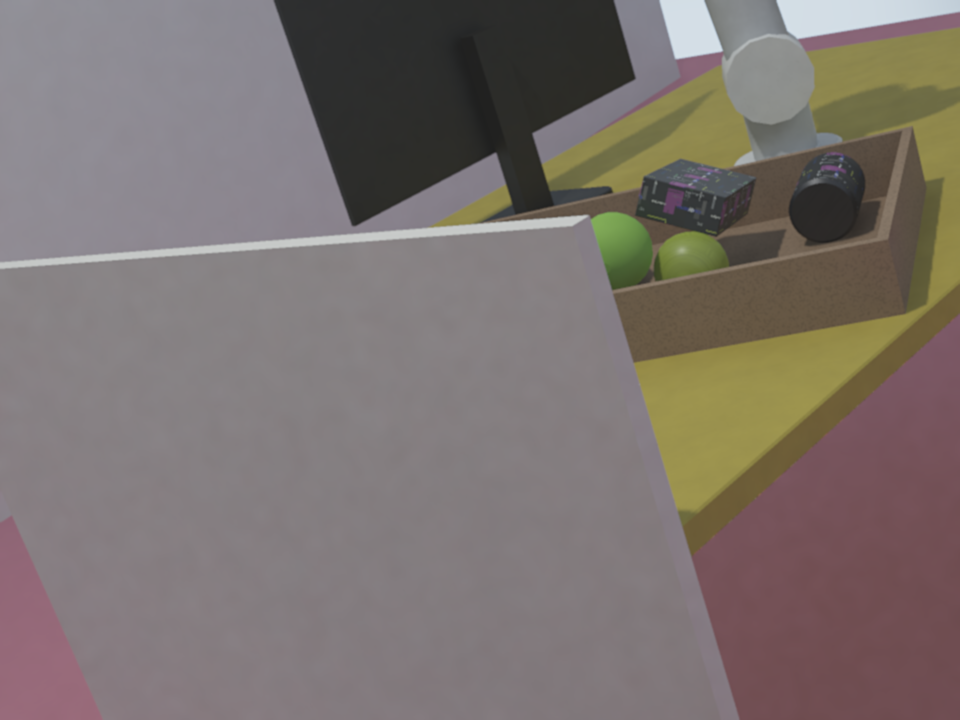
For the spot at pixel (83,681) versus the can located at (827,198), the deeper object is the spot at pixel (83,681).
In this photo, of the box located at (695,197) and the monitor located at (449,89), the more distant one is the monitor.
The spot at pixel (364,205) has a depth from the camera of 6.6 feet.
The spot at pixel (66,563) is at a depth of 6.2 feet.
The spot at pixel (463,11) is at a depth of 7.0 feet.
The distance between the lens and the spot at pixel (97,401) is 5.4 feet.
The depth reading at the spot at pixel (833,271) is 4.7 feet.
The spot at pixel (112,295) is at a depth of 5.0 feet.
